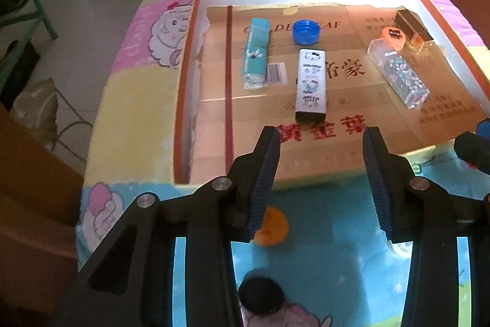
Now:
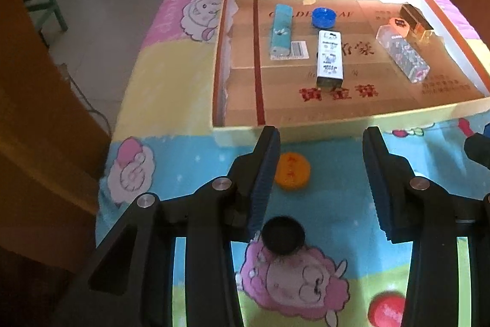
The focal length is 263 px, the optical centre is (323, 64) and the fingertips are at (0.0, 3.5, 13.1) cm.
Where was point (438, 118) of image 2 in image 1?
[438, 152]
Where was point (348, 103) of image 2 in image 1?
[332, 143]
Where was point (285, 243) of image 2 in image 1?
[263, 302]
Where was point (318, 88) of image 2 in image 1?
[297, 123]
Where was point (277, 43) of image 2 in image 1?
[250, 70]
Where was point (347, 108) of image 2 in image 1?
[331, 151]
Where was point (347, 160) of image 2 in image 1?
[330, 211]
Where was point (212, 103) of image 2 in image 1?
[174, 150]
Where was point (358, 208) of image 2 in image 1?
[344, 262]
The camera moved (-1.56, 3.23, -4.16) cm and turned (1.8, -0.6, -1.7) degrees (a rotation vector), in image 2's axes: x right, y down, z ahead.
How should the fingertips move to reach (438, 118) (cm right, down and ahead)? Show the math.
In image 1: (438, 152)
Lens distortion: too large to triangulate
Depth ≈ 24.5 cm
Right of the camera ≈ 11.6 cm
Down from the camera ≈ 5.4 cm
From the fingertips = (right, down, depth) - fingertips = (11.6, 5.4, 24.5) - (0.0, 3.5, 13.1) = (11.6, 1.9, 11.4) cm
Is that point where the fingertips would close? no
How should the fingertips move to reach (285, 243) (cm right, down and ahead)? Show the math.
In image 1: (263, 302)
Lens distortion: too large to triangulate
Depth ≈ 15.2 cm
Right of the camera ≈ -2.7 cm
Down from the camera ≈ 12.5 cm
From the fingertips = (right, down, depth) - fingertips = (-2.7, 12.5, 15.2) - (0.0, 3.5, 13.1) = (-2.7, 9.0, 2.1) cm
Is that point where the fingertips would close? no
